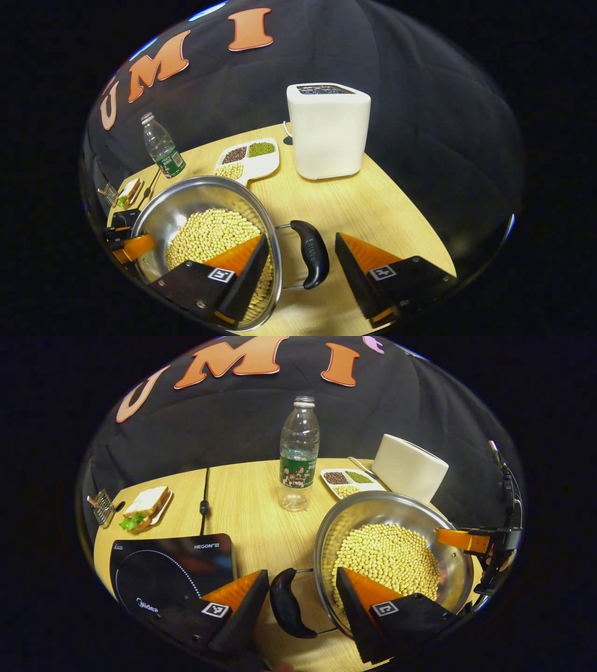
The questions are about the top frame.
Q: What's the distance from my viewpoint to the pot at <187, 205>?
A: Roughly 196 mm
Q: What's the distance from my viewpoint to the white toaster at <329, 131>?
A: Roughly 184 mm
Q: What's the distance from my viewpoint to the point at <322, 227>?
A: Roughly 182 mm
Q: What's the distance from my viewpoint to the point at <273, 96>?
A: Roughly 491 mm
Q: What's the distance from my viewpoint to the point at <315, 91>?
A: Roughly 198 mm
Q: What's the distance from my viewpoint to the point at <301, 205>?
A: Roughly 216 mm
